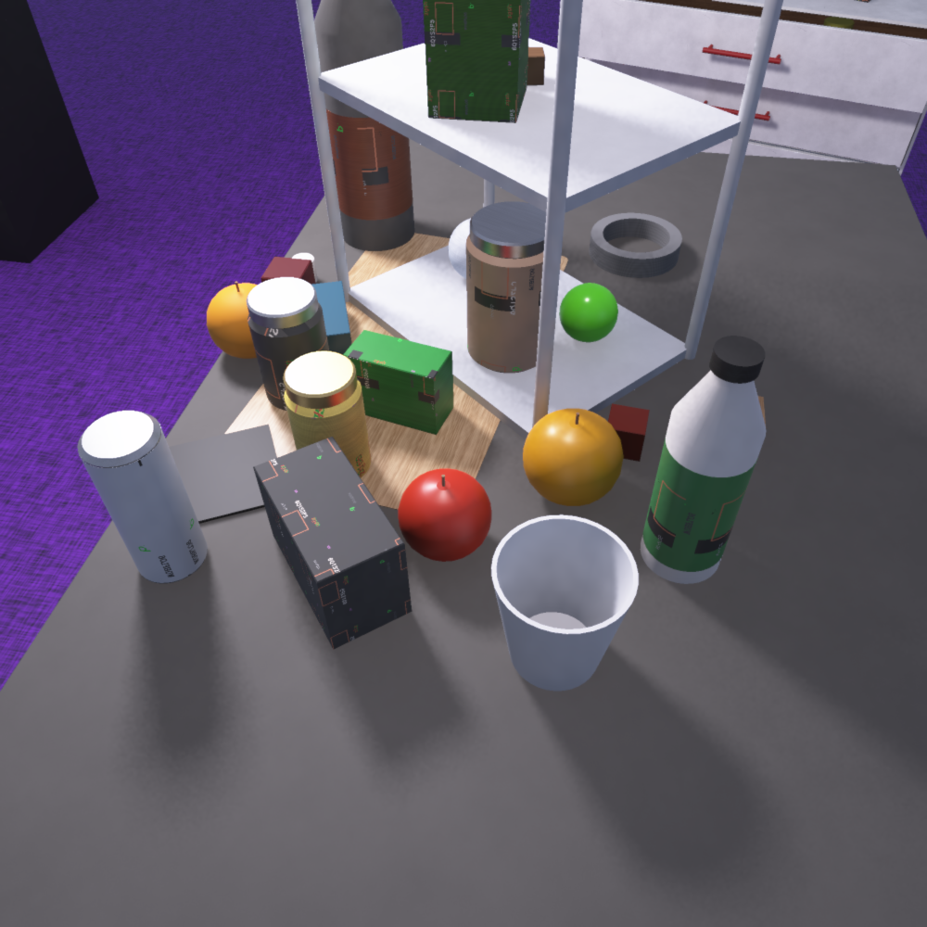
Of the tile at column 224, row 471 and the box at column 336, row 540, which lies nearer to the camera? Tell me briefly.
The box, I think.
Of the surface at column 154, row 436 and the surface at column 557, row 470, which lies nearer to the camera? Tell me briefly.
The surface at column 154, row 436, I think.
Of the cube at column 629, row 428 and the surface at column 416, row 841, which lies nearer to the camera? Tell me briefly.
The surface at column 416, row 841, I think.
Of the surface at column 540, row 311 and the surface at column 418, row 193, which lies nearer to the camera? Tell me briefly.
The surface at column 540, row 311, I think.
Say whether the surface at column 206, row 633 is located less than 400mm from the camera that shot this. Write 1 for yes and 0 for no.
0
